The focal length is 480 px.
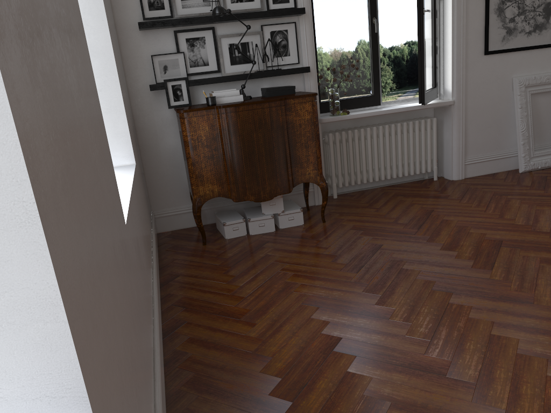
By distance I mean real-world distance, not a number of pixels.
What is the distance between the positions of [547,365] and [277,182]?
257cm

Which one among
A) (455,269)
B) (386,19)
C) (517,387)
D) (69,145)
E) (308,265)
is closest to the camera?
(69,145)

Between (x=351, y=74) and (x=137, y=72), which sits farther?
(x=351, y=74)

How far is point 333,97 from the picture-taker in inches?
195

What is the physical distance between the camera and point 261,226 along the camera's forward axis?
14.5ft

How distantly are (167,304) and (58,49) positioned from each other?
2298mm

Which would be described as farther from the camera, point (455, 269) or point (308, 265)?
point (308, 265)

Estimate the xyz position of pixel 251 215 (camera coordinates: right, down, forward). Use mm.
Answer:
(-225, -14, 4490)

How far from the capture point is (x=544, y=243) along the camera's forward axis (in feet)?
11.6

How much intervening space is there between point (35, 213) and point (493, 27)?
550 cm

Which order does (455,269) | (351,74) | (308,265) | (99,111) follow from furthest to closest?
(351,74) > (308,265) > (455,269) > (99,111)

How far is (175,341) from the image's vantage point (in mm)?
2782

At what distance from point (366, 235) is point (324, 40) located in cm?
221

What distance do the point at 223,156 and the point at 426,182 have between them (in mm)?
2611

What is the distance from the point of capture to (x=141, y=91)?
14.5 feet

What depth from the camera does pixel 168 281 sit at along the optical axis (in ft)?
11.9

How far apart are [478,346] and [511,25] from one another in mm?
4139

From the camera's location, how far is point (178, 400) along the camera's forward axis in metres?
2.27

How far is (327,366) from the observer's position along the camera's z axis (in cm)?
240

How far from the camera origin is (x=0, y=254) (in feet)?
2.50

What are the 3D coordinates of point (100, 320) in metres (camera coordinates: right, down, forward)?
(-0.41, 0.24, 1.12)

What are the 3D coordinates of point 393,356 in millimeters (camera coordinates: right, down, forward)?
(599, 707, 2421)

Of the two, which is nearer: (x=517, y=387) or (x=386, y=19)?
(x=517, y=387)
